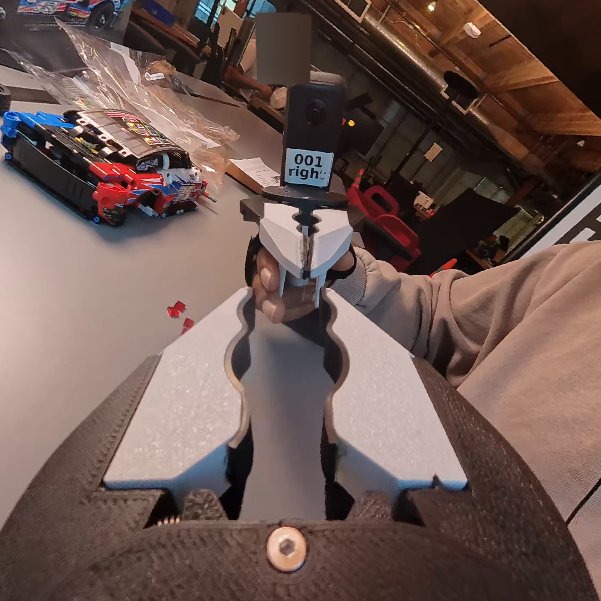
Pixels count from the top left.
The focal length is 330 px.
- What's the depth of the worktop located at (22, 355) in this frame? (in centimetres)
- about 17.8 cm
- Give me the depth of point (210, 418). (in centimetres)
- about 7.3 cm
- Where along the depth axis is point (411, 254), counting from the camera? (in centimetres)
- about 111.5 cm
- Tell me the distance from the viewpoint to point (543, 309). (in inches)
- about 12.3 in
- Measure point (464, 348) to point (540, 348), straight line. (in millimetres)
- about 110 mm
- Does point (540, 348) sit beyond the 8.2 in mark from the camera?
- yes
